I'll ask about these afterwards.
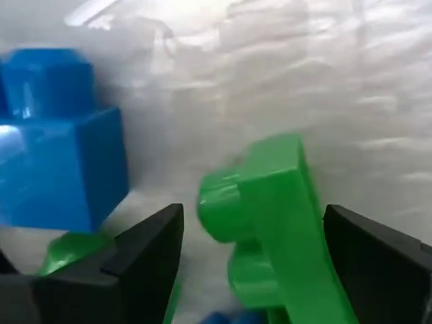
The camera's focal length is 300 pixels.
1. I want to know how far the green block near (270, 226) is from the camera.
8.4 cm
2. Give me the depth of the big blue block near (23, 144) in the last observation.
8.5 cm
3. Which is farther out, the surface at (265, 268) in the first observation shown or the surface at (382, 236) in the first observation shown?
The surface at (265, 268) in the first observation shown
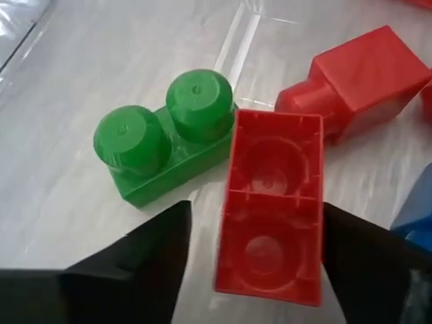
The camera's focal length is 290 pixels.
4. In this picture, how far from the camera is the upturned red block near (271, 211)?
8.6 cm
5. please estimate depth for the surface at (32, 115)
16.1 cm
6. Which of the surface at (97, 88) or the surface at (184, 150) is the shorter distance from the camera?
The surface at (184, 150)
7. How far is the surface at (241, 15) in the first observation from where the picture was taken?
9.7 cm
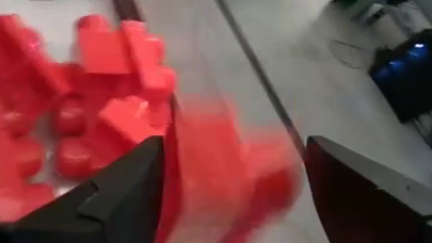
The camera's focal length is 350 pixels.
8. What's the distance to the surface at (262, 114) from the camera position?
161.1 cm
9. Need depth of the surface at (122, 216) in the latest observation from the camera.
6.7 cm
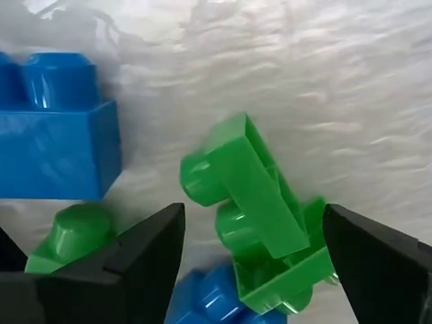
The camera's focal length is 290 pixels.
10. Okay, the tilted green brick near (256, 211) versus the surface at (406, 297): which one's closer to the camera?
The surface at (406, 297)
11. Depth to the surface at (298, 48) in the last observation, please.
12.9 cm
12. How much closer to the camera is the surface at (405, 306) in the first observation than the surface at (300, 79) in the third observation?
185.2 cm
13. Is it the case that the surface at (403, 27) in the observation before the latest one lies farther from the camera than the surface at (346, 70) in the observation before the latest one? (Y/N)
Y
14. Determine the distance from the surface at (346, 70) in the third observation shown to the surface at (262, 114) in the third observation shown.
92.3 cm
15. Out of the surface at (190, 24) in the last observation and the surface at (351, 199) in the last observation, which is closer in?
The surface at (190, 24) in the last observation
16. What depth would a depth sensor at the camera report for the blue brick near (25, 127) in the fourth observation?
10.5 cm
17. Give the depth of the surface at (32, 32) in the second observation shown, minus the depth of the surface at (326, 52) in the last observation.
5.5 cm
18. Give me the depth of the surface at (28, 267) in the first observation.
14.9 cm
